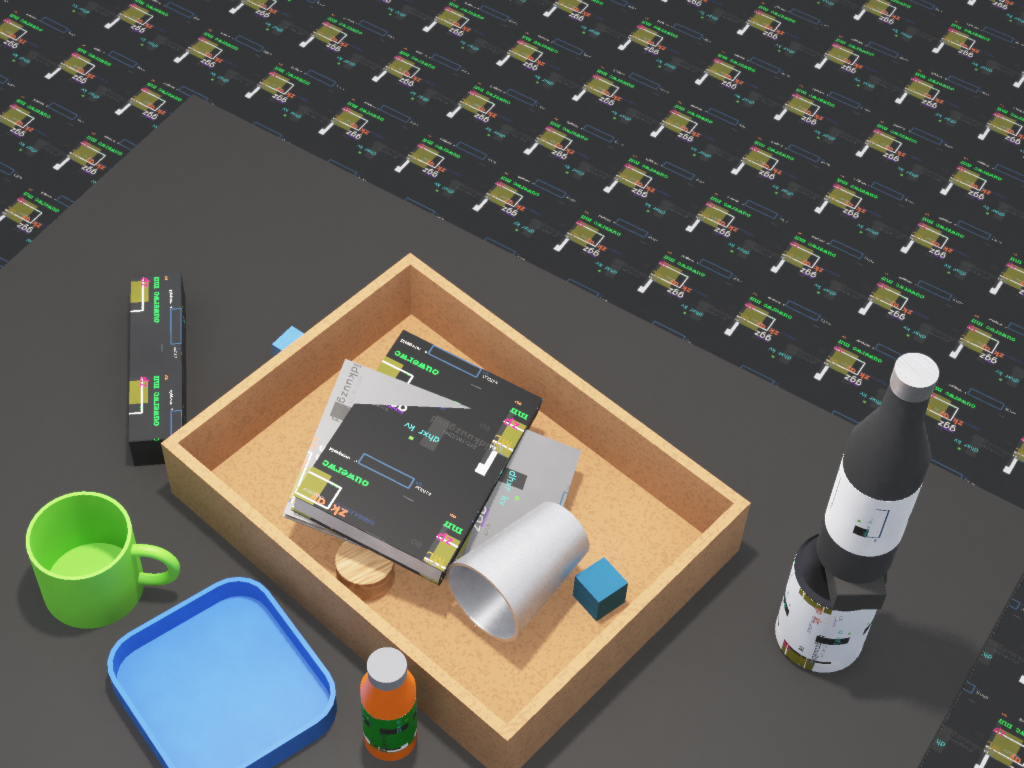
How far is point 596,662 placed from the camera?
1418 millimetres

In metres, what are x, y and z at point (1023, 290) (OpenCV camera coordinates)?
(0.848, -0.155, 2.960)

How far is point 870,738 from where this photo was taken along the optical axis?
1.449 metres

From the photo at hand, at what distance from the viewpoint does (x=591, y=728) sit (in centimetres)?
144.7

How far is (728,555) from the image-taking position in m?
1.537

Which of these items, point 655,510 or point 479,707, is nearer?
point 479,707

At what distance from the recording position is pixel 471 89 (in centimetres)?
321.1

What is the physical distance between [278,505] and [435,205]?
1.529m

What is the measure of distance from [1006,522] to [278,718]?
25.92 inches

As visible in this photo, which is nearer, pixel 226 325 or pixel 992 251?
pixel 226 325

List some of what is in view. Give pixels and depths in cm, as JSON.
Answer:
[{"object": "mug", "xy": [85, 549], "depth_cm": 153.0}, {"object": "cylinder", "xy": [364, 571], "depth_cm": 149.4}]

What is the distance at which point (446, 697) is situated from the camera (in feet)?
4.569

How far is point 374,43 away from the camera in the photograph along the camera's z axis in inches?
128.99

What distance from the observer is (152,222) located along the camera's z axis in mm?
1766

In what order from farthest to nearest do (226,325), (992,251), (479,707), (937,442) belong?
(992,251)
(937,442)
(226,325)
(479,707)

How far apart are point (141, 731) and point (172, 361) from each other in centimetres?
35.3

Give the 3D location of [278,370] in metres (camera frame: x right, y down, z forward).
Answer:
(-0.206, -0.012, 1.573)

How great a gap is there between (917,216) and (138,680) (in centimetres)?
195.6
